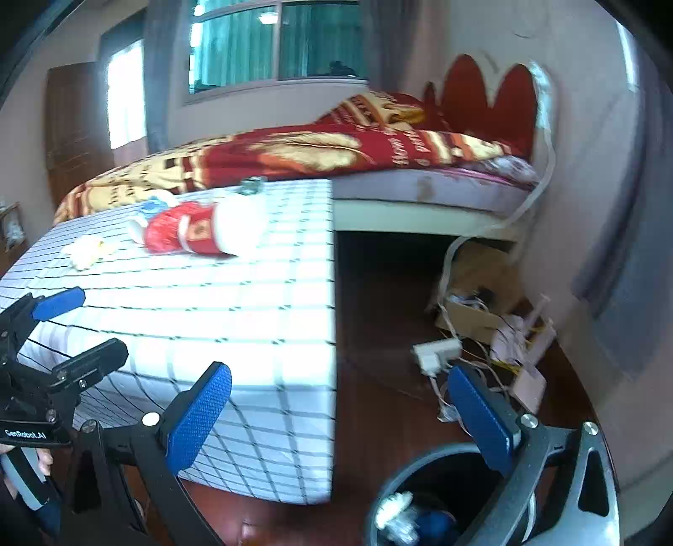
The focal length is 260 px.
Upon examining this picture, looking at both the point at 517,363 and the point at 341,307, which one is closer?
the point at 517,363

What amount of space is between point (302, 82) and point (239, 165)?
162.8 centimetres

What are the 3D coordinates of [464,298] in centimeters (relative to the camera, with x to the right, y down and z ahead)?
(44.6, 3.2, 84.8)

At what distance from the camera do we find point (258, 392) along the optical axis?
17.7cm

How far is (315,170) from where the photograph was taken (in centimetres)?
59.7

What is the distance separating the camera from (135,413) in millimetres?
206

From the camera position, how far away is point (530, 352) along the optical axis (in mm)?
619

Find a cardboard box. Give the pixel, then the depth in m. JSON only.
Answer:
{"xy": [475, 294], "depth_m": 0.870}

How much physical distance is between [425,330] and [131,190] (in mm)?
1059

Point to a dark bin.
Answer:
(425,500)

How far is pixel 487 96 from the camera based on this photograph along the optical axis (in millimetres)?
775

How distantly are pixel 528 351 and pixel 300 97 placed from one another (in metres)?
2.153

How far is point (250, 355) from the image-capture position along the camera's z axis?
0.572 feet

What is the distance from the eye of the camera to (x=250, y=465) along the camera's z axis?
0.262 meters

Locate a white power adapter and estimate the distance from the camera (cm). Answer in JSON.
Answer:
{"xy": [435, 353], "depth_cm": 64.5}

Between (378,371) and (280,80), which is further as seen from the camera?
(280,80)

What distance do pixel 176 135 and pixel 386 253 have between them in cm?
206.9

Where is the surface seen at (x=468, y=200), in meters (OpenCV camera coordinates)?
(0.391, -0.269, 0.681)

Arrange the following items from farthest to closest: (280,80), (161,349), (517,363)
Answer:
(280,80) > (517,363) > (161,349)

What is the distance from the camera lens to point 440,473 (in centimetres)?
32.2
